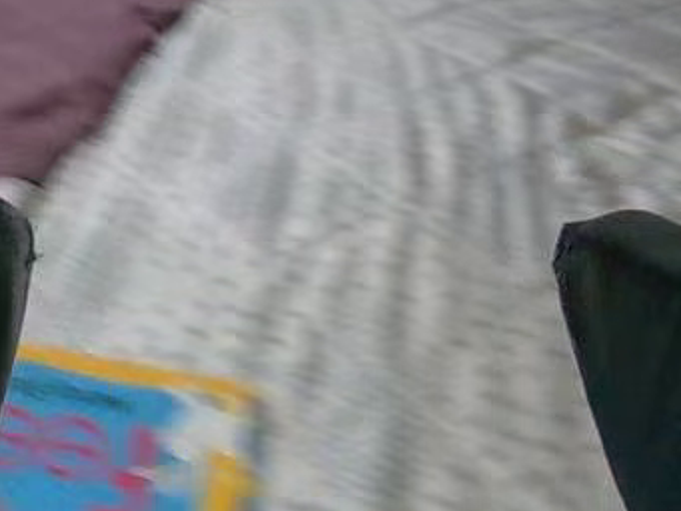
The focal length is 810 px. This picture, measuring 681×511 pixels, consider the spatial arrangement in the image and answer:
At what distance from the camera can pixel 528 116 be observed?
567 millimetres

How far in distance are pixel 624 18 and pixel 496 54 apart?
15.8 centimetres

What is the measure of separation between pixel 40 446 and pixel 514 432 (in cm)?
18.7

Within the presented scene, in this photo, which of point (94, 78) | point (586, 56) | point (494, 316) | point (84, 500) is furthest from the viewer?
point (586, 56)

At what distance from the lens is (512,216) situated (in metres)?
0.469

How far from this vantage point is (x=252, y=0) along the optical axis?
2.229ft

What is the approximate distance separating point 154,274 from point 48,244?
58 mm

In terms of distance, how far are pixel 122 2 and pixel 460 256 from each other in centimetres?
34.5

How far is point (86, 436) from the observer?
11.78 inches

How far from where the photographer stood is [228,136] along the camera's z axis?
502 millimetres

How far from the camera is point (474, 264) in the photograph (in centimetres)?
43.0

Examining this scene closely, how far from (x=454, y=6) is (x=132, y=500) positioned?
21.63 inches

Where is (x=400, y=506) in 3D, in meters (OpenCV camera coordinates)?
(0.021, 0.092, 0.311)

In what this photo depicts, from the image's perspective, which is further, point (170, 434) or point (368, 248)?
point (368, 248)

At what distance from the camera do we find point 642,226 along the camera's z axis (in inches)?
3.81

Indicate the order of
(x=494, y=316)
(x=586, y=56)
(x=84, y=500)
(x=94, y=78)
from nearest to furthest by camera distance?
(x=84, y=500) → (x=494, y=316) → (x=94, y=78) → (x=586, y=56)

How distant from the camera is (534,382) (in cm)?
37.0

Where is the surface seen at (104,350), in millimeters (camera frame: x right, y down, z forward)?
(-103, 41, 347)

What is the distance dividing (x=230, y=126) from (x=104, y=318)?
18.9 centimetres

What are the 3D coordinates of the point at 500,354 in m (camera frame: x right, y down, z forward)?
(0.070, 0.043, 0.381)

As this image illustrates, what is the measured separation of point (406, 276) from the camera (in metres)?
0.416

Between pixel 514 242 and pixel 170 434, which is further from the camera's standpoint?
pixel 514 242

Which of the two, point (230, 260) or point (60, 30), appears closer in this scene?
point (230, 260)
